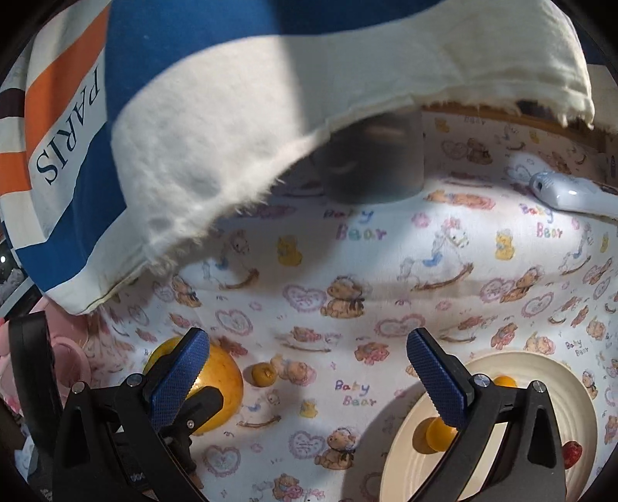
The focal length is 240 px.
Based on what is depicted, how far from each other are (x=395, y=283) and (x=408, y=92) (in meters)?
0.10

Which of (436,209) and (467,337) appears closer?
(436,209)

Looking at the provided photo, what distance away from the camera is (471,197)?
0.12 m

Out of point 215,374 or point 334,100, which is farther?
point 215,374

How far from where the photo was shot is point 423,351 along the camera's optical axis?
0.284 ft

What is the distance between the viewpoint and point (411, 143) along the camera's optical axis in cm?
12.4

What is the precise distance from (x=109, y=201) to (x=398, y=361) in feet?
0.80

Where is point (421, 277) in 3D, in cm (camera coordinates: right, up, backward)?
(6.5, -1.0, -12.6)

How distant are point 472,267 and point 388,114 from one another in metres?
0.10

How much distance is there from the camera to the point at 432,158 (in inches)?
7.23

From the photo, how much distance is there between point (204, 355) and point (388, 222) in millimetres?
117

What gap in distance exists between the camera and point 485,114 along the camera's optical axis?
0.17 m

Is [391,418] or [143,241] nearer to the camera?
[143,241]

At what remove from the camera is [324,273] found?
139 mm

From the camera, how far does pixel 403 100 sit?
70mm

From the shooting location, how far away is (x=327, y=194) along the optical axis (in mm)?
160

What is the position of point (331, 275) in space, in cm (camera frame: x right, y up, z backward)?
(1.3, -0.9, -13.9)
